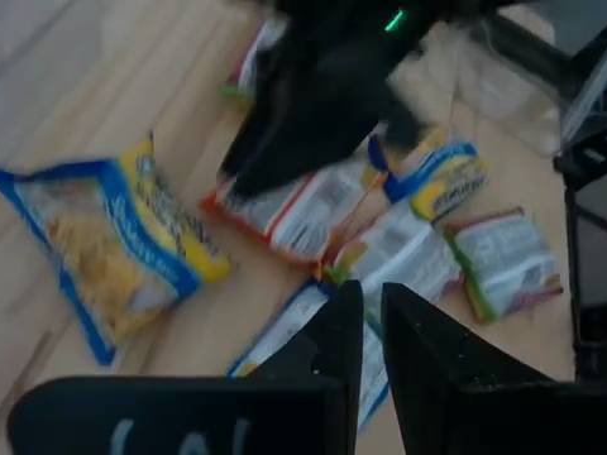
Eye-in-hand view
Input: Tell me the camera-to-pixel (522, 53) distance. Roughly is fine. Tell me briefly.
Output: Around 64cm.
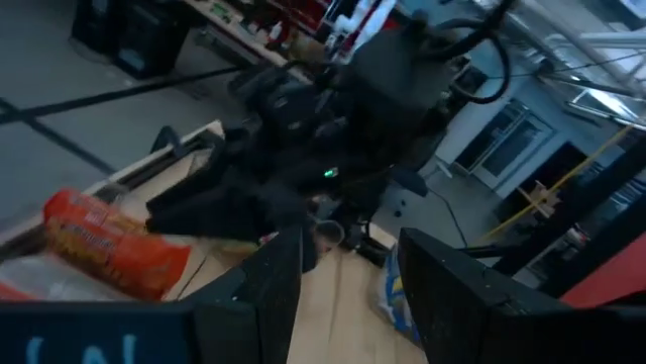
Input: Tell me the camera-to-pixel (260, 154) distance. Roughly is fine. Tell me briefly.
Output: Around 25cm.
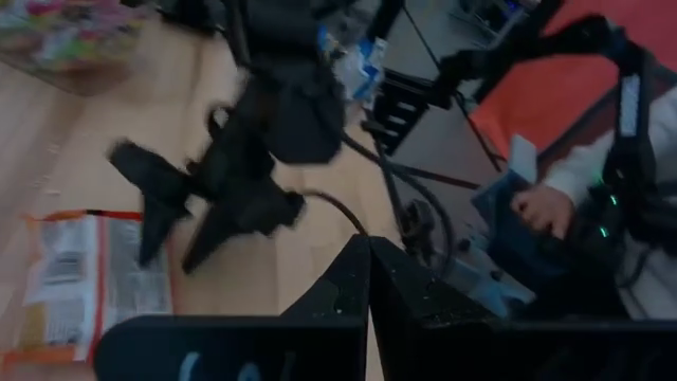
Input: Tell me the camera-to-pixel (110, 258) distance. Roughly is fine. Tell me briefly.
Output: Around 30cm.
